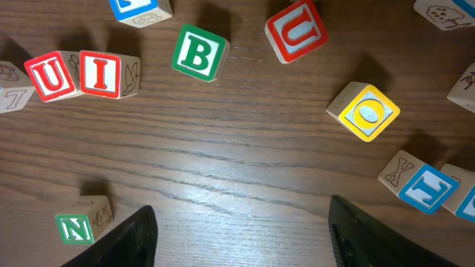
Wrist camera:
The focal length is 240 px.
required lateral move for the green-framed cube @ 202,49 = left
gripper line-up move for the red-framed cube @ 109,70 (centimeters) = left: 8.7 / up: 4.2
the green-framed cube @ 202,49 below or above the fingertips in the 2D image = above
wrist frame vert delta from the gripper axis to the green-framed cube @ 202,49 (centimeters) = up: 5.5
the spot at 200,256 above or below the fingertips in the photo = below
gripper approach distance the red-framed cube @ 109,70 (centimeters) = 9.5
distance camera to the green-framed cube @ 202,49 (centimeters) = 15.6
